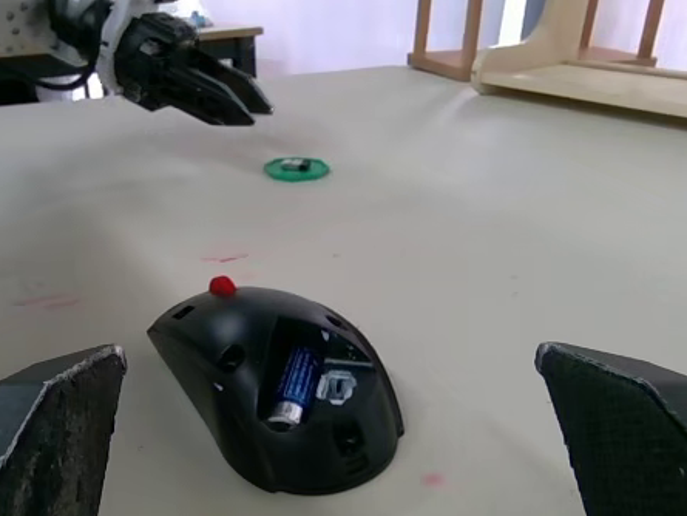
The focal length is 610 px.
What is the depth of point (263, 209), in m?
0.380
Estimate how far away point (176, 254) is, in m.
0.327
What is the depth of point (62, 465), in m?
0.074
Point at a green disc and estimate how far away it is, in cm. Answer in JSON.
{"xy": [284, 169], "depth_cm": 43.4}
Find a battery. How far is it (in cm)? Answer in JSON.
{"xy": [298, 383], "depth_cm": 19.1}
